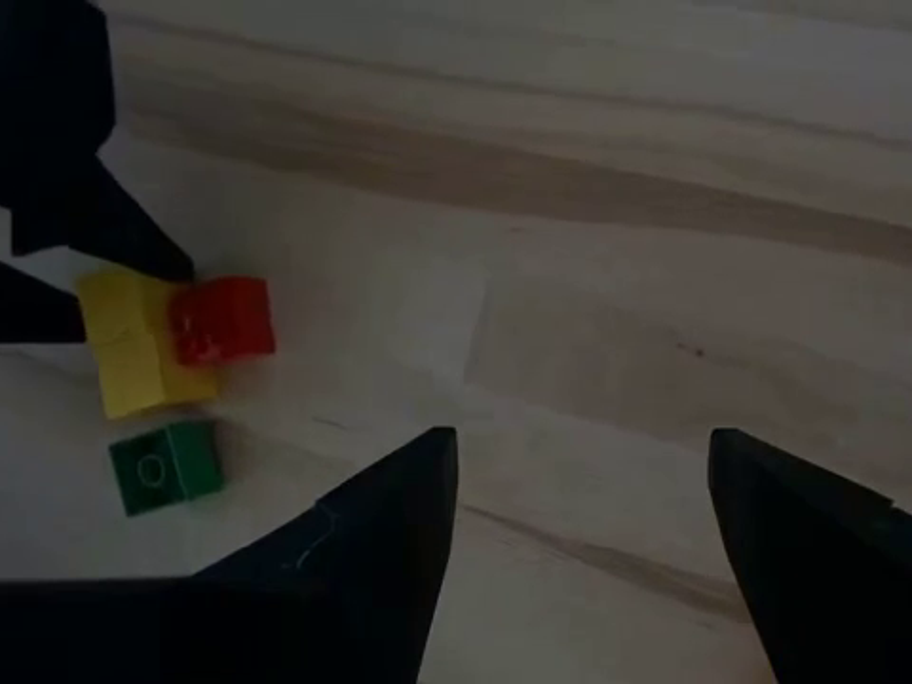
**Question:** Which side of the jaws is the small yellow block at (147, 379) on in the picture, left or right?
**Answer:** Left

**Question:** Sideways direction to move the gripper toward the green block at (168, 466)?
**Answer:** Left

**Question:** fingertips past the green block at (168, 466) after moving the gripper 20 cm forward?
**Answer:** Yes

